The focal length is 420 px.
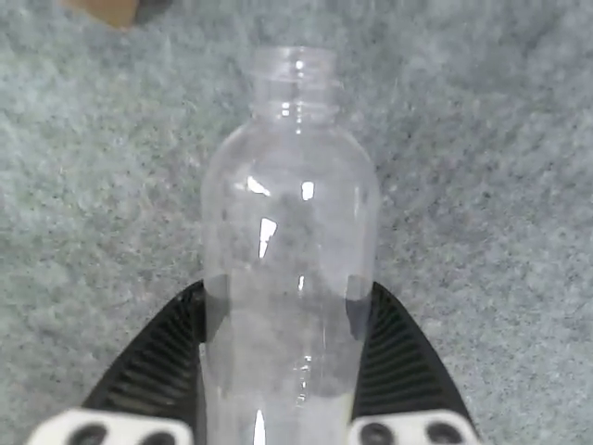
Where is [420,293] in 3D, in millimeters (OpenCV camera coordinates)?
(49, 29, 176)

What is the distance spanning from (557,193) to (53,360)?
212 mm

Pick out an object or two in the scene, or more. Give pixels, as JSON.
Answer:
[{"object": "uncapped clear bottle", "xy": [291, 184]}]

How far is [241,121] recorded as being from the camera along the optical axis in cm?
14.8

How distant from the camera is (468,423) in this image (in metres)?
0.078

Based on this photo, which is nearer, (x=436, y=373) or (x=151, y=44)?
(x=436, y=373)

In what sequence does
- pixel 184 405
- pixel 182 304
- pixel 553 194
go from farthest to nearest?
pixel 553 194 > pixel 182 304 > pixel 184 405

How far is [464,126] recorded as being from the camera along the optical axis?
157 mm

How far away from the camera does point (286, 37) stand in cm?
14.3

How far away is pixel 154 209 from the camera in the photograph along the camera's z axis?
0.505 ft

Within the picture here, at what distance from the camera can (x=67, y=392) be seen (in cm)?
17.0

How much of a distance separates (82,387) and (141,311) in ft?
0.139

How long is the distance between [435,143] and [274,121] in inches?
2.64

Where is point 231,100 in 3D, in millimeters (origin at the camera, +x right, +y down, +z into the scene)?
(-26, -43, 146)

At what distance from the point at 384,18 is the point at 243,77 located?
0.053 metres

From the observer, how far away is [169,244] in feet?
0.519

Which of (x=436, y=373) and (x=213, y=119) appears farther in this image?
(x=213, y=119)

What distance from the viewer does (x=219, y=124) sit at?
0.485 feet
